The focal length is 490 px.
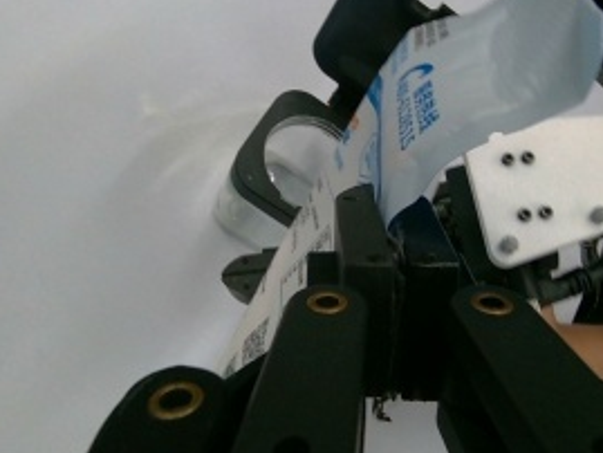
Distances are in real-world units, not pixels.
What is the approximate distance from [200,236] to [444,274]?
0.256 meters

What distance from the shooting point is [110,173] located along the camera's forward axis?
318 millimetres

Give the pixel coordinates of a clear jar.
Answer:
(290, 169)

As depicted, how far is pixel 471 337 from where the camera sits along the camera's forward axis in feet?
0.218

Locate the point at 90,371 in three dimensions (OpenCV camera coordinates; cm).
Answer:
(-11.8, 8.1, 28.0)

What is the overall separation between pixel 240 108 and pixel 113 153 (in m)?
0.096

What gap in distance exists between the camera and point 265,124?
0.888ft

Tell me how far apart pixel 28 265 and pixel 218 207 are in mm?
115

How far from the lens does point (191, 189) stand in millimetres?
331

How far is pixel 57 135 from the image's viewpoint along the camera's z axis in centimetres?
31.5

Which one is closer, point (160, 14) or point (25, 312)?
point (25, 312)

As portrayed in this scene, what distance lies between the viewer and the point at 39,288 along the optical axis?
0.935 ft

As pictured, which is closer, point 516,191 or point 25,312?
point 516,191

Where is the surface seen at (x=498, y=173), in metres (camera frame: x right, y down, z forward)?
(0.068, -0.018, 0.164)

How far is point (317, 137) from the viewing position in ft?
1.223

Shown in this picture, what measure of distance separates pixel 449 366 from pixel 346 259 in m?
0.025

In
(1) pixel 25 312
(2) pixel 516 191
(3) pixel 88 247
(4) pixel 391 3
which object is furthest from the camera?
(3) pixel 88 247

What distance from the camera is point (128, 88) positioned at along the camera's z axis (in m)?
0.339
